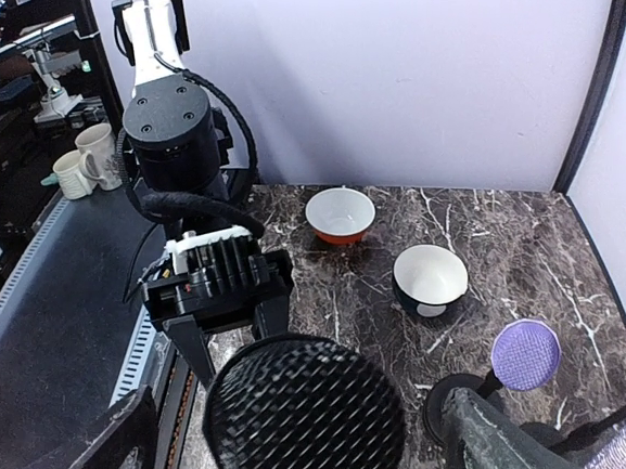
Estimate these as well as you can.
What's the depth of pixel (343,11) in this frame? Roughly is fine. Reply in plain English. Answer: Looking through the camera, pixel (343,11) is about 56 cm away.
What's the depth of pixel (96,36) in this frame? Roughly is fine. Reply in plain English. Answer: Looking through the camera, pixel (96,36) is about 57 cm away.
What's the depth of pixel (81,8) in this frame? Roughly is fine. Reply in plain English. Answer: Looking through the camera, pixel (81,8) is about 52 cm away.
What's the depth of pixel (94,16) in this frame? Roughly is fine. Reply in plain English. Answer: Looking through the camera, pixel (94,16) is about 55 cm away.
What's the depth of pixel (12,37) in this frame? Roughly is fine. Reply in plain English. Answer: Looking through the camera, pixel (12,37) is about 58 cm away.
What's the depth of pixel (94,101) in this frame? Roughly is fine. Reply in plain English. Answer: Looking through the camera, pixel (94,101) is about 112 cm away.
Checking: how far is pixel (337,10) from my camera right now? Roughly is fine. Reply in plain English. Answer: The photo places pixel (337,10) at a depth of 56 cm.
